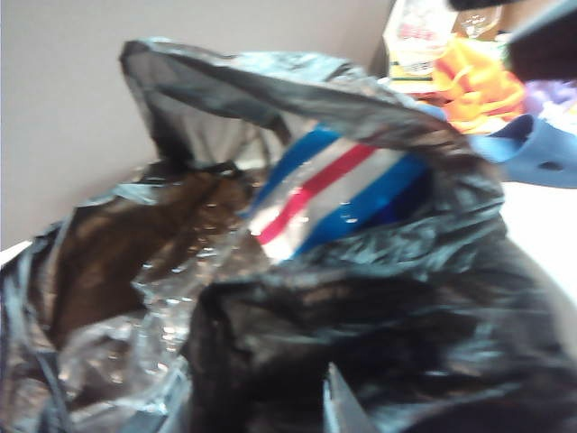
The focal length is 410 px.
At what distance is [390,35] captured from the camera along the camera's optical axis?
0.827 m

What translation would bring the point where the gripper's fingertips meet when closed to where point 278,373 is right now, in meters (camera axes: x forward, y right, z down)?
(0.026, 0.004, 0.008)

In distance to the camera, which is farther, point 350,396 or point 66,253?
point 66,253

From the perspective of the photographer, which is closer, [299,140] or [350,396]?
[350,396]

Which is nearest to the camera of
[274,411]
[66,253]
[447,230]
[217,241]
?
[274,411]

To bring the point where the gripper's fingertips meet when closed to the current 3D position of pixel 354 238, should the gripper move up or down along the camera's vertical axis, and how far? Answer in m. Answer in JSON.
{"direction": "up", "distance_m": 0.031}

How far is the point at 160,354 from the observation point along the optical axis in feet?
0.619

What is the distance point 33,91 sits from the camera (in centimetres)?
46.9

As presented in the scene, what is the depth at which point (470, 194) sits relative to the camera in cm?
15.0

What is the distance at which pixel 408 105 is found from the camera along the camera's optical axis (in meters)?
0.148

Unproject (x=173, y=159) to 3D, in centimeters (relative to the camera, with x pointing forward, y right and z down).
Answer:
(21.6, -6.5, -3.1)

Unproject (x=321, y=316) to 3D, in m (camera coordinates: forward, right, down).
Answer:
(0.124, 0.008, 0.030)

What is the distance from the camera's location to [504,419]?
12.1cm

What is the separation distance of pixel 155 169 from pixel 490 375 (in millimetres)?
178

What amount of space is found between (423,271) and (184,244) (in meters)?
0.127

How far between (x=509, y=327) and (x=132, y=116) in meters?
0.546

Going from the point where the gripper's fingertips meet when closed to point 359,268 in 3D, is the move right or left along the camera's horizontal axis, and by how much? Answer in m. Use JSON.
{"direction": "right", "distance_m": 0.029}

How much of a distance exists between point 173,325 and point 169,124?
92 millimetres

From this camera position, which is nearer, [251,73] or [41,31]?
[251,73]

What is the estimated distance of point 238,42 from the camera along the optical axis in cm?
62.1

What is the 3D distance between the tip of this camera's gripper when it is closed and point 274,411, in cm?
3.0

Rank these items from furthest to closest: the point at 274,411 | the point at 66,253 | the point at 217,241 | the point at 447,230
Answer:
the point at 217,241 > the point at 66,253 > the point at 447,230 > the point at 274,411

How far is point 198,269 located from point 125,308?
41mm

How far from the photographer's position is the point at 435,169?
0.160 meters

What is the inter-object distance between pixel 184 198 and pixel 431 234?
0.132 meters

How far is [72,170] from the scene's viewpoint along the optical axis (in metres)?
0.542

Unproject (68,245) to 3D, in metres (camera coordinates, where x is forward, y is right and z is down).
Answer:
(0.184, -0.101, 0.013)
